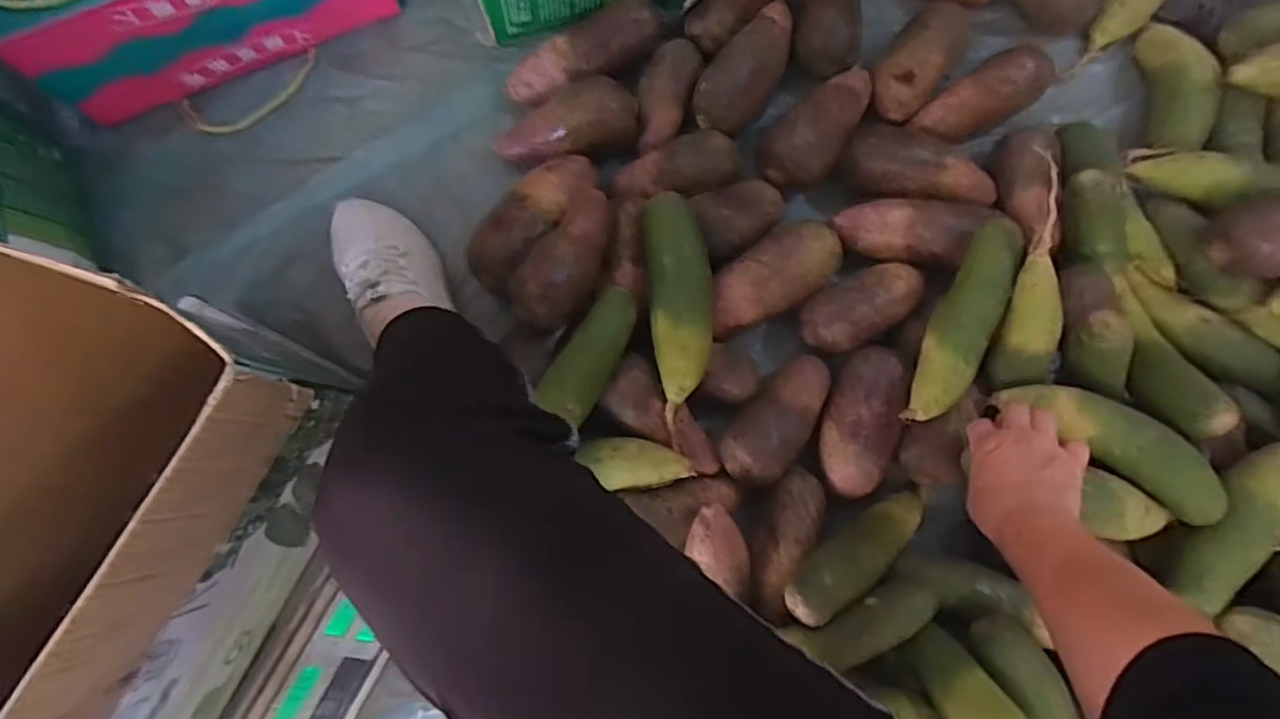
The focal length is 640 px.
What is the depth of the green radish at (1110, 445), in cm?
57.3
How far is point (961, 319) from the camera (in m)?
0.589
